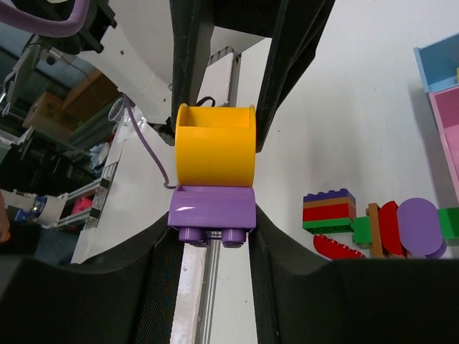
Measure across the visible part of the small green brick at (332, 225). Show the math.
Actual size ≈ 6.1 cm
Endpoints: (303, 228), (350, 224)
Size in pixels = √((350 - 303)² + (228 - 224)²) = 47 px
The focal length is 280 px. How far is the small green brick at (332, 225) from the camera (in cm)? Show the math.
Depth = focal length · actual size / size in pixels = 280 · 6.1 / 47 = 36.3 cm
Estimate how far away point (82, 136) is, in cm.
399.9
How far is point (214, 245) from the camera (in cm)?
52.4
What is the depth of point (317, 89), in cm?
52.3
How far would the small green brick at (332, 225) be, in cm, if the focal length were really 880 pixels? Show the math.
Depth = focal length · actual size / size in pixels = 880 · 6.1 / 47 = 114.2 cm
